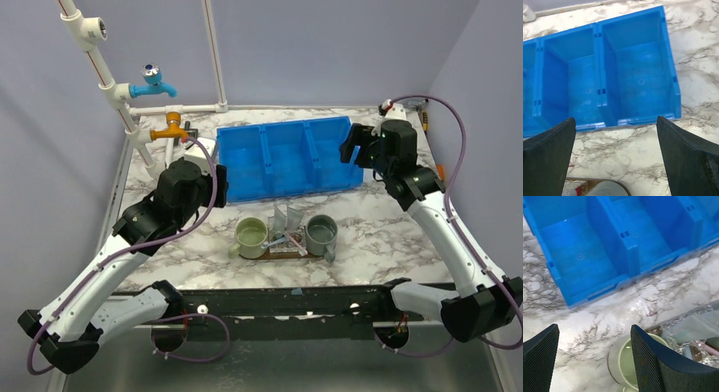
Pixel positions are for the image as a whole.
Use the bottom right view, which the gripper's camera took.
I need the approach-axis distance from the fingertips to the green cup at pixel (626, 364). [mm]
about 73 millimeters

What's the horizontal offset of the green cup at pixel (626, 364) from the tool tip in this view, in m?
0.053 meters right

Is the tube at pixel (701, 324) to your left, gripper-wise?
no

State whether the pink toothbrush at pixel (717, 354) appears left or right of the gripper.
right

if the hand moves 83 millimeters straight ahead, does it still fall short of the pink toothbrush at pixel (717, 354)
no

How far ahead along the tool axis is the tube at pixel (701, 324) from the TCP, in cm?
about 6.4 centimeters

